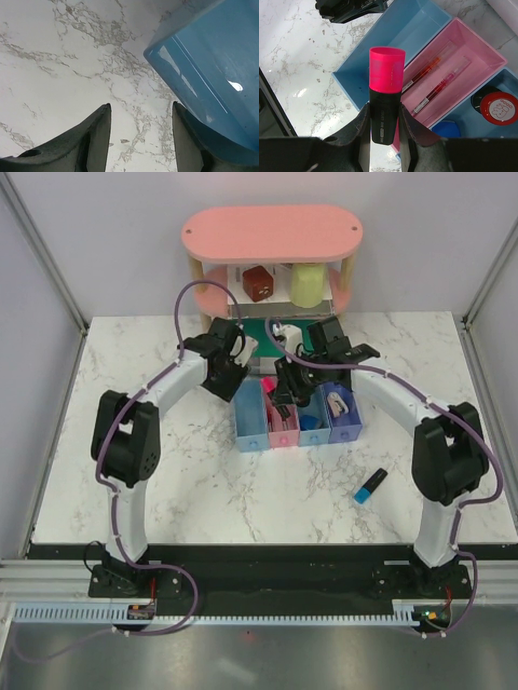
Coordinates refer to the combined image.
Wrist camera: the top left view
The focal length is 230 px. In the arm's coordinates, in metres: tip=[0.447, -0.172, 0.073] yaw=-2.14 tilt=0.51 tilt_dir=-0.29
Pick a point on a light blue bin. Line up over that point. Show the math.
Light blue bin: pixel (247, 67)
Going straight down, the gripper lands at: (151, 76)
Error right in the image: about 0.077 m
Error up in the image: about 0.012 m
Image right, in the arm's axes = (cos(yaw), sin(yaw)) = (cos(-2.14), sin(-2.14)) = (-0.539, -0.842)
Image up, in the arm's axes = (-sin(yaw), cos(yaw)) = (0.842, -0.539)
Move = error right * image right + error up * image up = 0.077 * (-0.539, -0.842) + 0.012 * (0.842, -0.539) = (-0.031, -0.071) m
New position = tip + move = (0.447, -0.172) + (-0.031, -0.071) = (0.416, -0.243) m
Distance to move = sqrt((-0.031)^2 + (-0.071)^2) = 0.077 m
Lined up before moving (within 0.02 m)? 0.077 >= 0.02, so no
